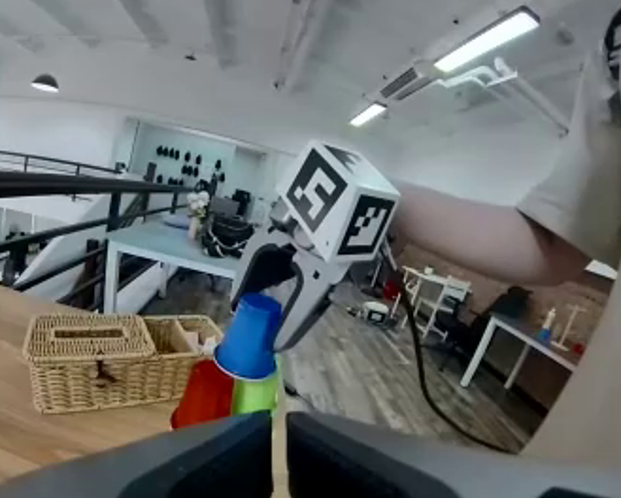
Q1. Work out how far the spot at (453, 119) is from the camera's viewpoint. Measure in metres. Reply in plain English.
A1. From the lens, the spot at (453, 119) is about 4.09 m away.

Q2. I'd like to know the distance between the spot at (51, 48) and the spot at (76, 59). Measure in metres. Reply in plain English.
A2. The Euclidean distance from the spot at (51, 48) to the spot at (76, 59) measures 0.70 m.

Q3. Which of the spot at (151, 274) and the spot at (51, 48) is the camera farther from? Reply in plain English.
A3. Between the spot at (151, 274) and the spot at (51, 48), the one lying at greater depth is the spot at (51, 48).

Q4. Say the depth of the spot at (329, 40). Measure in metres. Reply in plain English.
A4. The estimated depth of the spot at (329, 40) from the camera is 3.69 m.

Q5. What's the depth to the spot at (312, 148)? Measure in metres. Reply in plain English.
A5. The camera is separated from the spot at (312, 148) by 0.23 m.

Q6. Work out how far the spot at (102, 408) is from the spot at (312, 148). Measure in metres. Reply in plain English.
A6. The spot at (102, 408) and the spot at (312, 148) are 0.44 m apart.

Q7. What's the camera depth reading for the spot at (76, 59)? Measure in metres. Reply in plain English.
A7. Seen from the camera, the spot at (76, 59) lies at a depth of 4.09 m.

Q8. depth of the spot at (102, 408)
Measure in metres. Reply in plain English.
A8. The picture puts the spot at (102, 408) at a depth of 0.31 m.

